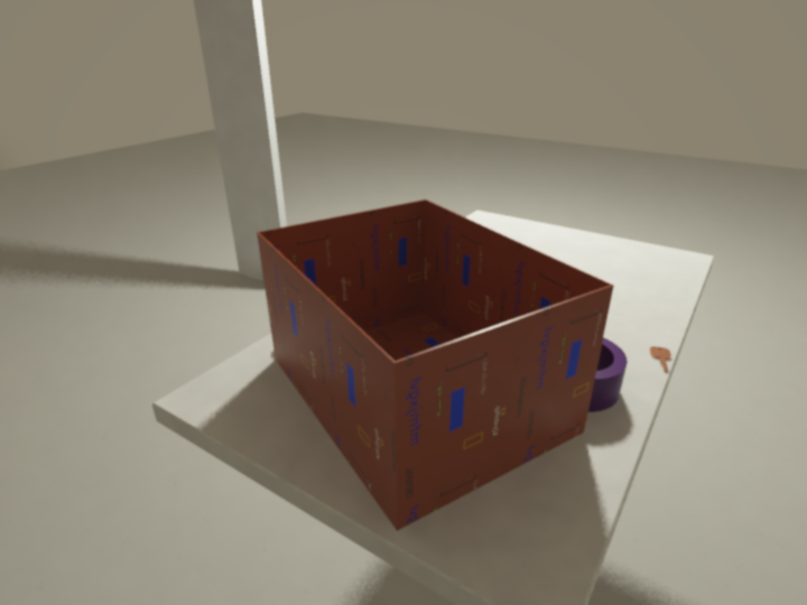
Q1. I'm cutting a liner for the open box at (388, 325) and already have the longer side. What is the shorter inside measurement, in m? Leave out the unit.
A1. 0.237

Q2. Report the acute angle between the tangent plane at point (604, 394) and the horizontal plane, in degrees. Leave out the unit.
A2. 90

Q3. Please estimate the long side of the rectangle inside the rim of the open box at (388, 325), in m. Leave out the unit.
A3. 0.314

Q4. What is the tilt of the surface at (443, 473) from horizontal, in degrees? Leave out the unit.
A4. 90

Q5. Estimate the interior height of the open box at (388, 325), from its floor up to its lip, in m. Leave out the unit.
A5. 0.180

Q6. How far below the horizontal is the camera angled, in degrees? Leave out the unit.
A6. 28

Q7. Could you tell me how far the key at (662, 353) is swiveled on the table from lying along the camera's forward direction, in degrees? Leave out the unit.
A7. 15

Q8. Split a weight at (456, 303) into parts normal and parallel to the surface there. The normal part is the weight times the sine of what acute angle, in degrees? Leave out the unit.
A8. 0

